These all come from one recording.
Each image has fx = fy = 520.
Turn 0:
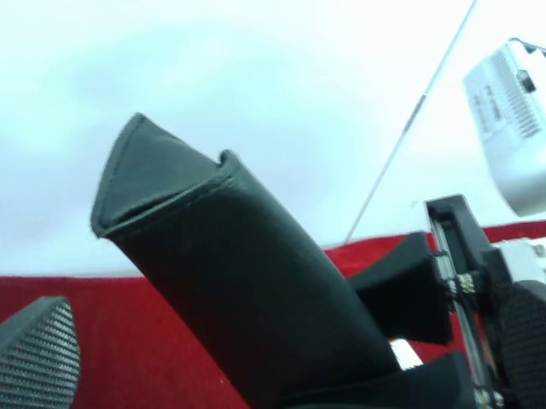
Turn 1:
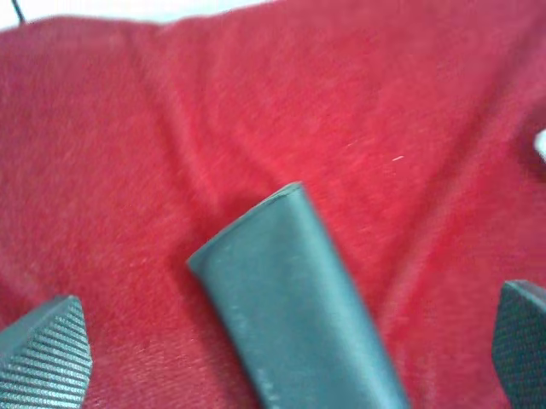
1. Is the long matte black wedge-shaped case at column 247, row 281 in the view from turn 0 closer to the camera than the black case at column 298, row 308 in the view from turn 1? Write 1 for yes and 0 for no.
1
